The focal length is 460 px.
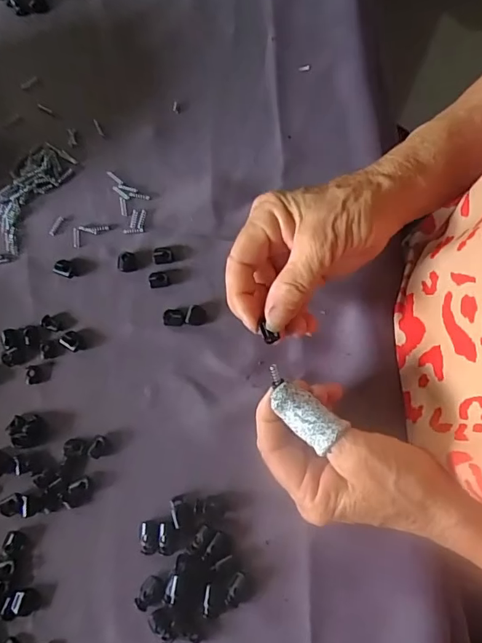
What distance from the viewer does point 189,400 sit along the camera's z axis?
332mm

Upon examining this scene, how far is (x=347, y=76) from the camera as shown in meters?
0.389

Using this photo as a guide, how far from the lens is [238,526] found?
31.3 centimetres

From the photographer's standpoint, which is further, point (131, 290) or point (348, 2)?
point (348, 2)

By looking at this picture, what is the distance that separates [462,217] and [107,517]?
0.302 meters

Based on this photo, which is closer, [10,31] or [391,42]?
[10,31]

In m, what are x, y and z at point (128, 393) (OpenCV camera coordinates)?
(-0.083, 0.053, 0.337)

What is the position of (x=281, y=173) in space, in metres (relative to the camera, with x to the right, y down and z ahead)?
(0.033, -0.121, 0.376)

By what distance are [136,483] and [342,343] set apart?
6.99 inches

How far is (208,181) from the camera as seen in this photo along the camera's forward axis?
1.201ft

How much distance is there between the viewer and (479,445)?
0.244m

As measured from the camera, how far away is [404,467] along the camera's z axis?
251 mm

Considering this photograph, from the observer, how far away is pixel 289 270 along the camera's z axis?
0.268 m

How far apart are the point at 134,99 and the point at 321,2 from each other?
18.0 centimetres

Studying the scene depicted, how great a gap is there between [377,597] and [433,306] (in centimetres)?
19.4

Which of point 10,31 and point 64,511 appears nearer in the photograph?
point 64,511

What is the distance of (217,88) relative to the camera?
0.388m

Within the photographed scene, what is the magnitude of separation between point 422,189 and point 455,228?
0.106 feet

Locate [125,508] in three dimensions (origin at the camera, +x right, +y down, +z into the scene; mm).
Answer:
(-81, 130, 320)

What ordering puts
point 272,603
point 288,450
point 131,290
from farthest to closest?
point 131,290, point 272,603, point 288,450

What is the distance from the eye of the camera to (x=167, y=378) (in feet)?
1.107

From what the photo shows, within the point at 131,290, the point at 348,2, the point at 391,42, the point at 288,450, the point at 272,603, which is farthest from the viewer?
the point at 391,42

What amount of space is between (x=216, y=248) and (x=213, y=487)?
0.175 meters
